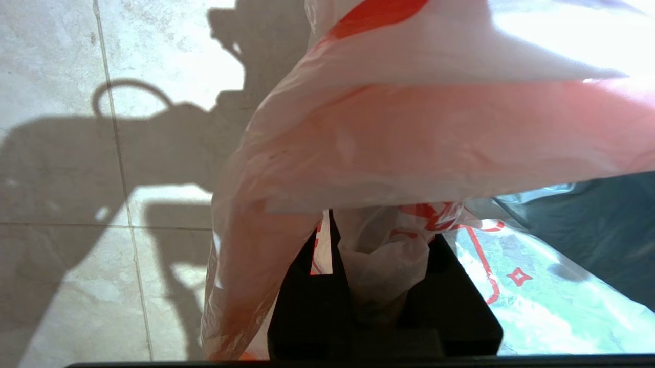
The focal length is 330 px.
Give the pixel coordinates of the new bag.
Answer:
(381,240)

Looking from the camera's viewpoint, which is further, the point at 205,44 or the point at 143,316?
the point at 143,316

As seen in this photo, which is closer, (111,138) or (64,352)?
(111,138)

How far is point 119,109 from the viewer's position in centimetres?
32.6

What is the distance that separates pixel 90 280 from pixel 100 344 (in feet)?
0.338

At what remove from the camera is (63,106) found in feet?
1.047

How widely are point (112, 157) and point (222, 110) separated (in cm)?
12.6

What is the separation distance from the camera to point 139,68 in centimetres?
31.4

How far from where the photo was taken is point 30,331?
16.26 inches

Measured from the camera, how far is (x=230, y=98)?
33.2cm

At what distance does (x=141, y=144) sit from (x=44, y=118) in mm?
90

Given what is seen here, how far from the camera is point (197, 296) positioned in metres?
0.416

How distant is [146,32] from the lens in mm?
303

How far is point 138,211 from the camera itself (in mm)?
367

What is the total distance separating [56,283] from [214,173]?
9.48 inches

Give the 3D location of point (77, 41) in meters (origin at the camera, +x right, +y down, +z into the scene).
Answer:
(-0.228, -0.133, 0.300)

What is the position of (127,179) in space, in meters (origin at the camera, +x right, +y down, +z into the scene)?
(-0.214, -0.008, 0.352)

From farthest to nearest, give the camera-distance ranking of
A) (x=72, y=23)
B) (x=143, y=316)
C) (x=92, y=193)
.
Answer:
1. (x=143, y=316)
2. (x=92, y=193)
3. (x=72, y=23)
